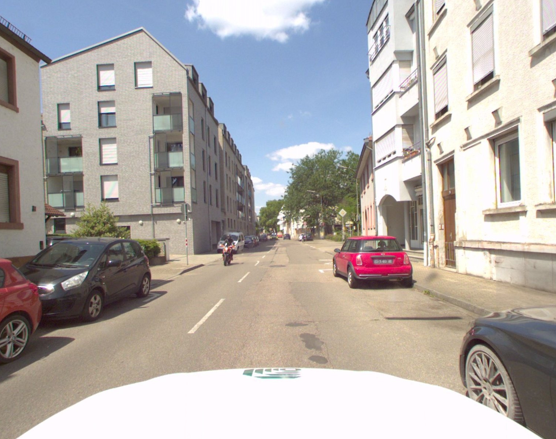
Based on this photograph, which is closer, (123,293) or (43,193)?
(123,293)

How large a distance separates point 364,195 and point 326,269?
56.6 ft

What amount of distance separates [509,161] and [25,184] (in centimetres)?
1318

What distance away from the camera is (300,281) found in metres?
11.2

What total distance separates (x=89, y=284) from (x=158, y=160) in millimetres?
22211

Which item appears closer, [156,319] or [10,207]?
[156,319]

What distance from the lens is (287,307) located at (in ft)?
24.1

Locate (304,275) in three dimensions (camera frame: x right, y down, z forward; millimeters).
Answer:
(915, 2005, 12726)

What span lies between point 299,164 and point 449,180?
58487 millimetres

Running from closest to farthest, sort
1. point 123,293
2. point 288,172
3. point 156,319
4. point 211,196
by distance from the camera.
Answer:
point 156,319
point 123,293
point 211,196
point 288,172

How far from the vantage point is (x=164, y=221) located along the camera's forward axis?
27.6 meters

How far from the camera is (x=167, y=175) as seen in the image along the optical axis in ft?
97.1

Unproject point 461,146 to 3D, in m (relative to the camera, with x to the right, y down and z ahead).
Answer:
(5.42, -2.11, 10.84)

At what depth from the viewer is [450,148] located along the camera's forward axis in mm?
11470

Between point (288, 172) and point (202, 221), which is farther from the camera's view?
point (288, 172)

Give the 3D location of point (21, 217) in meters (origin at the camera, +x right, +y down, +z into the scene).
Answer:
(-7.08, -0.06, 9.63)

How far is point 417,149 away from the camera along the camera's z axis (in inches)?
564

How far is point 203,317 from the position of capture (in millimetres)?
6698

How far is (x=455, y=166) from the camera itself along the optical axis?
1117 centimetres

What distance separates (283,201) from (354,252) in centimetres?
6058

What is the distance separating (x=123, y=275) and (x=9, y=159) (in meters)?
4.69

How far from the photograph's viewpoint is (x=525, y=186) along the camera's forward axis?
807 cm

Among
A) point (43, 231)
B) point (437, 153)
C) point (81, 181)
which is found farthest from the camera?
point (81, 181)
